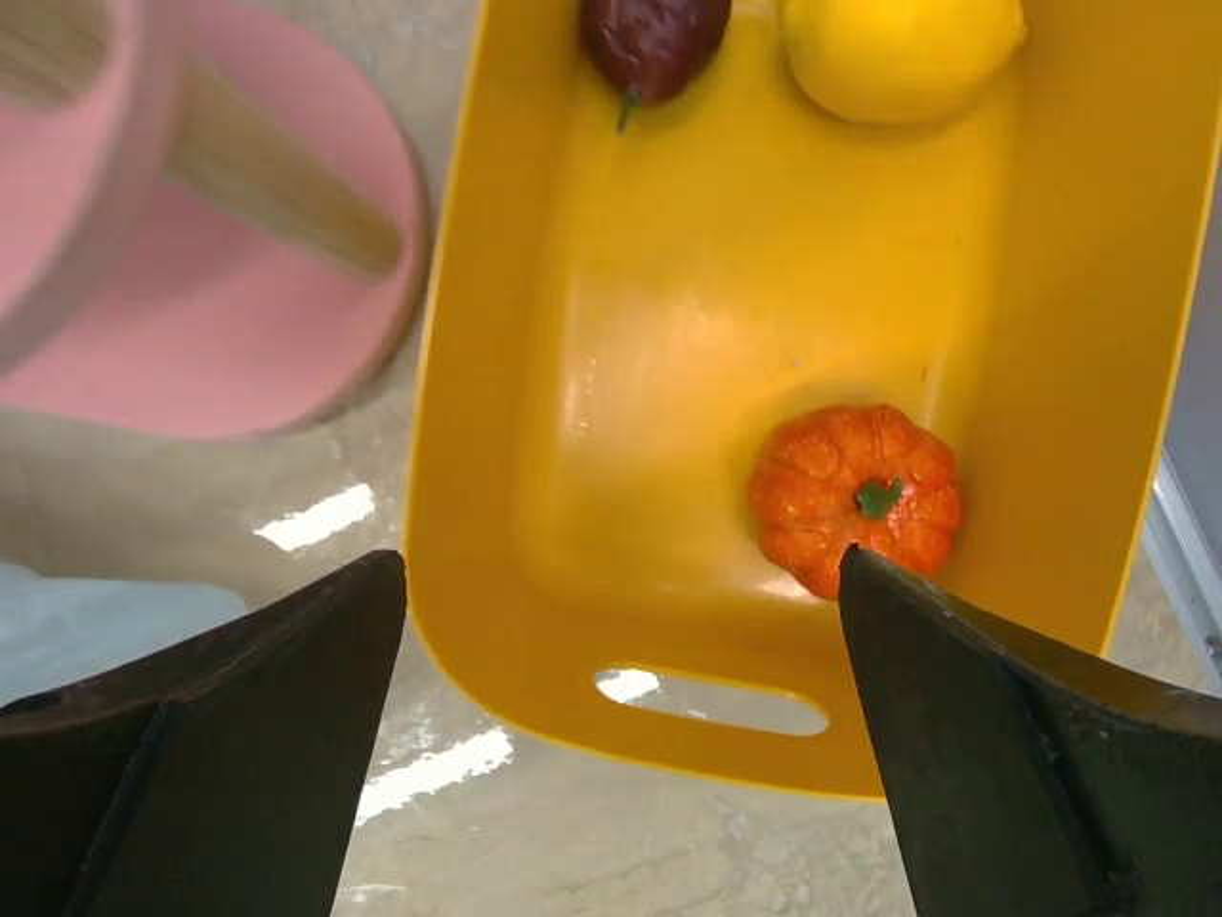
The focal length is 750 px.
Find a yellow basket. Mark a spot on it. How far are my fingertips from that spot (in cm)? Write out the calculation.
Where the fingertips would meet: at (619, 561), depth ≈ 14.9 cm
Yellow basket: at (732, 266), depth ≈ 32.3 cm
Ahead = object depth - fingertip depth = 32.3 - 14.9 = 17.4 cm
Right of the fingertips ≈ 4.7 cm
Down from the fingertips ≈ -10.5 cm
Distance = sqrt(ahead^2 + right^2 + down^2) = sqrt(17.4^2 + 4.7^2 + (-10.5)^2) = 20.9 cm
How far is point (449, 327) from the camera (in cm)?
22.3
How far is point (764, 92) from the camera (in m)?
0.318
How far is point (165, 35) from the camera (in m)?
0.144
